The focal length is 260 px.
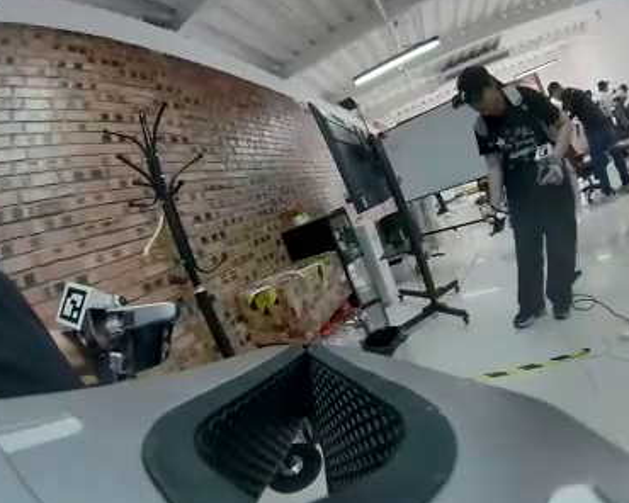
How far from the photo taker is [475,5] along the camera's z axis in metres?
2.065

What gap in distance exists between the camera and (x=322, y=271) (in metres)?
1.465

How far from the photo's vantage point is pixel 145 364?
0.358 metres

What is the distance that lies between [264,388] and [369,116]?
5.494 meters

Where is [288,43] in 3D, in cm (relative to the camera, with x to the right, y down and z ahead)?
(-27.6, -221.3, 219.6)

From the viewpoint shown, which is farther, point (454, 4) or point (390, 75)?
point (390, 75)

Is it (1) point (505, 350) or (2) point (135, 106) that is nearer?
(2) point (135, 106)

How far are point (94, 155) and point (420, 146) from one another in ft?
9.341

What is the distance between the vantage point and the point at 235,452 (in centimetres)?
7.2

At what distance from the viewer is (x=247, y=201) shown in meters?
1.670

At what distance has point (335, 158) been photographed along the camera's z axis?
1340 millimetres

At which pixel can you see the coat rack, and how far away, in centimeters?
[169, 223], 89.3 centimeters

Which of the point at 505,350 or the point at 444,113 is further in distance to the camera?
the point at 444,113

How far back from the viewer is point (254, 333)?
1.407 metres

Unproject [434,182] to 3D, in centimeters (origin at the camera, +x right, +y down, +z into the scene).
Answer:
(132.5, -73.3, 260.0)

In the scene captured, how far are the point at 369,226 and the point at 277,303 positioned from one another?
1.469 m

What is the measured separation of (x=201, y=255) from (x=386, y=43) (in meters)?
3.509

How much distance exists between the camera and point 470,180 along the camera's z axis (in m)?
2.366
